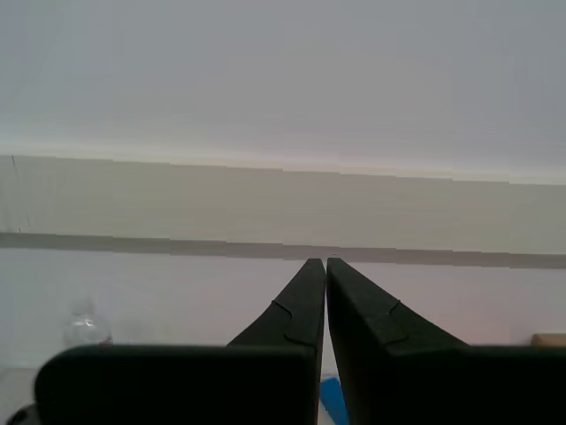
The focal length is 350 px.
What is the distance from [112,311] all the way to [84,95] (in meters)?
0.306

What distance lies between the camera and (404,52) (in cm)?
41.0

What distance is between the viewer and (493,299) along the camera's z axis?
52.0 centimetres

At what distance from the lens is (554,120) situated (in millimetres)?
442

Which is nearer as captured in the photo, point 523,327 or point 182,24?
point 182,24

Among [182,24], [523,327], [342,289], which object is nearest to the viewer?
[342,289]

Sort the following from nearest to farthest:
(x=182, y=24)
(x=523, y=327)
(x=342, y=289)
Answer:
(x=342, y=289)
(x=182, y=24)
(x=523, y=327)

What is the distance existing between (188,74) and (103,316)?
1.221ft

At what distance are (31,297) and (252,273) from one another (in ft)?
1.070

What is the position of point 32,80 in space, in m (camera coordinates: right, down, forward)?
(-0.295, -0.155, 0.405)

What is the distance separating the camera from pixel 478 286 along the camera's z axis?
511mm

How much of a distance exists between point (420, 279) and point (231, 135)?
1.101ft

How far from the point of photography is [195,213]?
44.7 cm

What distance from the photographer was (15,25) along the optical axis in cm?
38.6

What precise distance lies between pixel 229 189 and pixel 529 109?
0.393m

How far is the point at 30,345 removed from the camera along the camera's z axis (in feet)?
1.740

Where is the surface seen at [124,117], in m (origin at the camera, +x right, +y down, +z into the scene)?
(-0.194, -0.115, 0.422)

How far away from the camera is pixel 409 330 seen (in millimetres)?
60

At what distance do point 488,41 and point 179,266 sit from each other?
0.489 metres

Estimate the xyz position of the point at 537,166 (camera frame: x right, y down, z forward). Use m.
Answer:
(0.339, -0.060, 0.459)

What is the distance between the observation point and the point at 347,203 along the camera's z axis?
1.479 feet
